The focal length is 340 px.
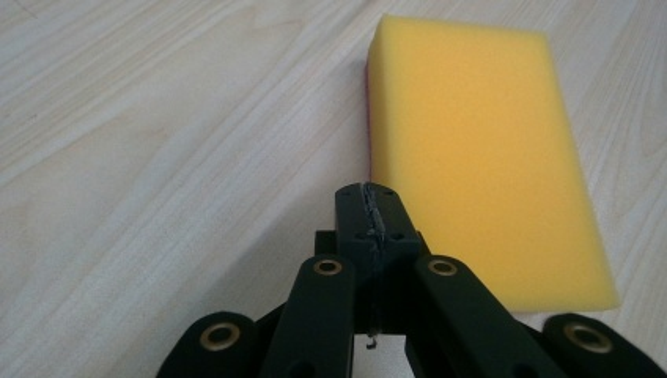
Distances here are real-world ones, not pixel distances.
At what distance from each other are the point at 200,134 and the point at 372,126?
0.07m

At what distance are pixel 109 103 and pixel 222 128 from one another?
46 millimetres

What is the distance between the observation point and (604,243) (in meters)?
0.15

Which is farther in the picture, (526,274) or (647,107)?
(647,107)

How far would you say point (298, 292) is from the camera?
0.210ft

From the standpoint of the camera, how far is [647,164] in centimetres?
16.2

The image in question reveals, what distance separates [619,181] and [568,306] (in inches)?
3.31

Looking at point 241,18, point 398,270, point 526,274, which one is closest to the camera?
point 398,270

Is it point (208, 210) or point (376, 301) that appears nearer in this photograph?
point (376, 301)

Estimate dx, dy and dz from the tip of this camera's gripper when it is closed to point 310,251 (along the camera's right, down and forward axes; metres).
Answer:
(-0.018, 0.016, 0.014)

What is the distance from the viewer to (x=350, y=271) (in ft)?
0.23

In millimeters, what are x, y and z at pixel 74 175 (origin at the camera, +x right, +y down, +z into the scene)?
(-96, -5, 125)

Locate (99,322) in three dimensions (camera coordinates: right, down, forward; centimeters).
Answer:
(-7.7, 4.4, 11.2)

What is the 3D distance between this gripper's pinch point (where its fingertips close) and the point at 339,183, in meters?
0.03

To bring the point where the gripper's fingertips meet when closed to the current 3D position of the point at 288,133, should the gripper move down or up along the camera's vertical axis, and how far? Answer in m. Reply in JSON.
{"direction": "up", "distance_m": 0.031}

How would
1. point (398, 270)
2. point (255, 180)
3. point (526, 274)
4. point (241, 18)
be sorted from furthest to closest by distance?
point (241, 18) > point (255, 180) > point (526, 274) > point (398, 270)

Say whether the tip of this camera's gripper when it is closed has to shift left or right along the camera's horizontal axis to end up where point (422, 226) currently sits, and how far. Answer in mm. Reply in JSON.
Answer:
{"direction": "right", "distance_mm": 18}

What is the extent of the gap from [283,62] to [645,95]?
0.611 ft

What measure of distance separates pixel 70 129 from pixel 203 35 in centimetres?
6.7

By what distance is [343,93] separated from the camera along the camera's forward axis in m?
0.15

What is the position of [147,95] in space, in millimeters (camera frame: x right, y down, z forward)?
(-77, -39, 139)

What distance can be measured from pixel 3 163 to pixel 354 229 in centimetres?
13.3

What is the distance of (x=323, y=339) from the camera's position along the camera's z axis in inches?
2.05

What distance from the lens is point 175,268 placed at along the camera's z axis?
0.393 feet

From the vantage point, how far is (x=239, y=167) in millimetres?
135

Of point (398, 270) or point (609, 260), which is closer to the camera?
point (398, 270)

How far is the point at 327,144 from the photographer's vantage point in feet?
0.47
